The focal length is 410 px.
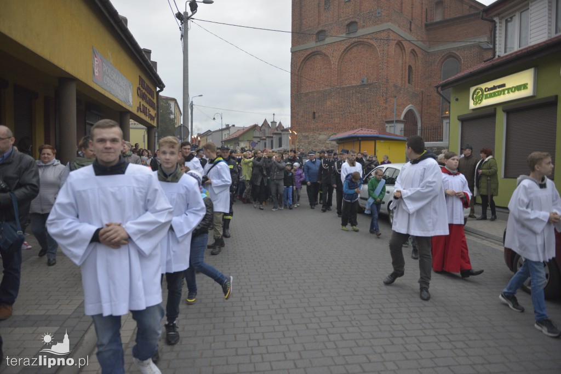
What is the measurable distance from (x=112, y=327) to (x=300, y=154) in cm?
2172

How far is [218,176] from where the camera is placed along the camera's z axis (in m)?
7.19

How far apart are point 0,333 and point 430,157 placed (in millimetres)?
5072

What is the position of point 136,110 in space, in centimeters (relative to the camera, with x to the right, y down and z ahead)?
(-522, -277, 1464)

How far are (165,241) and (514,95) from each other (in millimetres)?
13298

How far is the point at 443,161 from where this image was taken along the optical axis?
6777 mm

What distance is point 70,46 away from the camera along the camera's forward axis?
802 cm

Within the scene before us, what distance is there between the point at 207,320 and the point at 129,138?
12627 millimetres

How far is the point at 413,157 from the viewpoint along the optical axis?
17.2 ft

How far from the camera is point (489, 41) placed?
33.2 metres

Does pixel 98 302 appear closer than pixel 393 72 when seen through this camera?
Yes

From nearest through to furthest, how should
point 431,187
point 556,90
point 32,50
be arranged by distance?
1. point 431,187
2. point 32,50
3. point 556,90

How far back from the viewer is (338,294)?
5215mm

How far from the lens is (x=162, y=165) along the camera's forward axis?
142 inches

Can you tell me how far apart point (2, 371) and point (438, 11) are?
42.0 meters

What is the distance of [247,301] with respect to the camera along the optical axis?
4.91 meters

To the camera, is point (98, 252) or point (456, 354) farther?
point (456, 354)

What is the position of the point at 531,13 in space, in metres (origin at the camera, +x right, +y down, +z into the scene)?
(8.38, -5.79, 13.51)

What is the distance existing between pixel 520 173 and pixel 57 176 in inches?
512

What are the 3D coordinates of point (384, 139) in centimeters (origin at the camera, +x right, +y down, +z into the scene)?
(571, -261, 2216)

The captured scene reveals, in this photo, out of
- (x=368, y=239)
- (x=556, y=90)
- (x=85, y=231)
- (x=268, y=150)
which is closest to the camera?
(x=85, y=231)

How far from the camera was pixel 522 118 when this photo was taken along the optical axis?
13.0 m

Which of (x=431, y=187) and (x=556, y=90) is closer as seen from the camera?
(x=431, y=187)
